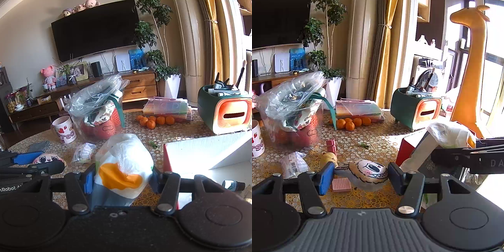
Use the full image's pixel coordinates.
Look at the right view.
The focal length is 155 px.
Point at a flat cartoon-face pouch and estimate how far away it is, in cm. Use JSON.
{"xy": [367, 174], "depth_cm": 12.6}
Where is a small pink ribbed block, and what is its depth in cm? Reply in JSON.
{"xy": [341, 185], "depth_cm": 34.3}
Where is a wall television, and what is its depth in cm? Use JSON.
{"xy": [262, 21], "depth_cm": 115.0}
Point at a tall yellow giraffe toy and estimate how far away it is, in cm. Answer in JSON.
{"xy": [472, 77], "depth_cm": 66.3}
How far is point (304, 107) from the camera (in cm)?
43.5
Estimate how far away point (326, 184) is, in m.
0.107
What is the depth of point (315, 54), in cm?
159.8
